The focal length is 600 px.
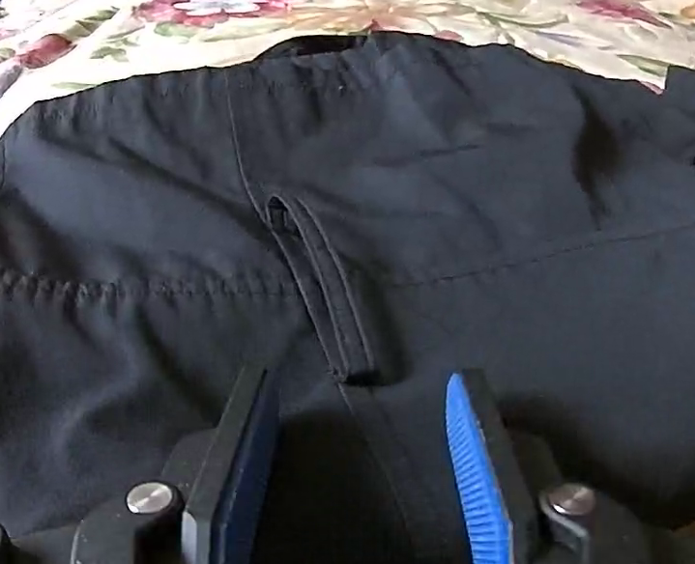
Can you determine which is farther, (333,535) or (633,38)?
(633,38)

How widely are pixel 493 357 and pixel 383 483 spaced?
0.160 ft

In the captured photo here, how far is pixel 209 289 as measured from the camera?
169 mm

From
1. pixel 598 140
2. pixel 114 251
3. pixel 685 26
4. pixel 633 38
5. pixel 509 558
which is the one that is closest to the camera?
pixel 509 558

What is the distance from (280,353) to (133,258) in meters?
0.062

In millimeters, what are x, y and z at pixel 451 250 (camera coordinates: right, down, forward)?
(33, -10, 188)

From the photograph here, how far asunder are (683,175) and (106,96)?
0.884 ft

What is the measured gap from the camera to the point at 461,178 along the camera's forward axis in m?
0.221

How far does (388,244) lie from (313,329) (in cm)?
4.5

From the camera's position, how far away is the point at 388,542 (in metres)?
0.112

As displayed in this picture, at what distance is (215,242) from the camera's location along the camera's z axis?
0.187 metres

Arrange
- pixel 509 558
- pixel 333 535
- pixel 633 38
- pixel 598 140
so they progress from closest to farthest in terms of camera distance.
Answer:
pixel 509 558, pixel 333 535, pixel 598 140, pixel 633 38

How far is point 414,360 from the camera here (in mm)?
151

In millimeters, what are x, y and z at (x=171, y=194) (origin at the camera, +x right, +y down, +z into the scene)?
(-63, -31, 206)

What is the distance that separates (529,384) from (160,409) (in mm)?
91

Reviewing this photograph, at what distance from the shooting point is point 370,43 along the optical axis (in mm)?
320

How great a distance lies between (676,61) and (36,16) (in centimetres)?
76.7

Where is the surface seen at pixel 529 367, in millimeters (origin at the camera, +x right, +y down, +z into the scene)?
(47, 23, 150)

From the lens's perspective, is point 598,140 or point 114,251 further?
point 598,140

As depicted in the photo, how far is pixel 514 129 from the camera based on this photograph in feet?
0.823

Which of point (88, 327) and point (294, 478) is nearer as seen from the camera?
point (294, 478)

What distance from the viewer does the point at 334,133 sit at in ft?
0.826

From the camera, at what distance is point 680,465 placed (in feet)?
0.403
